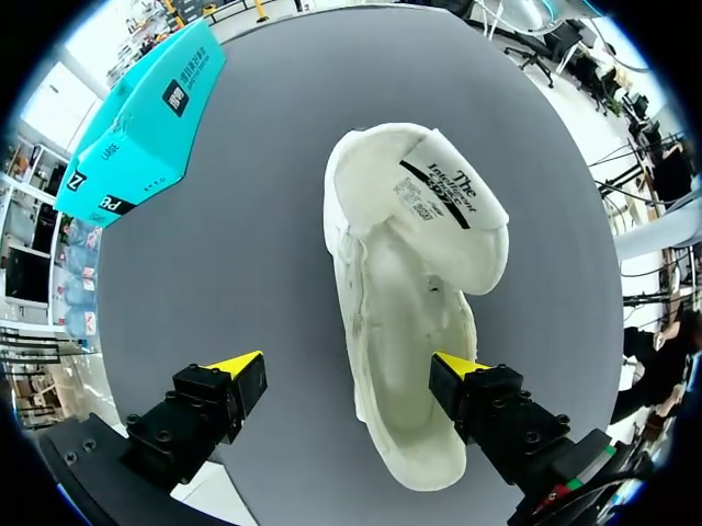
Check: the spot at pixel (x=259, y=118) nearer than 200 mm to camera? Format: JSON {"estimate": false}
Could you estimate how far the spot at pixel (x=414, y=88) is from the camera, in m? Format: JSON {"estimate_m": 0.254}
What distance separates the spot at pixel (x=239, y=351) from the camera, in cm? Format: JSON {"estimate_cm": 21.5}
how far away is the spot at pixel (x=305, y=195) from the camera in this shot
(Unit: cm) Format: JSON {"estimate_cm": 23.6}
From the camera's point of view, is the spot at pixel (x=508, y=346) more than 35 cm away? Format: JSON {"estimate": false}
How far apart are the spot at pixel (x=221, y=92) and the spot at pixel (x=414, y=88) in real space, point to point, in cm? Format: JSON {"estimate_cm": 34.7}
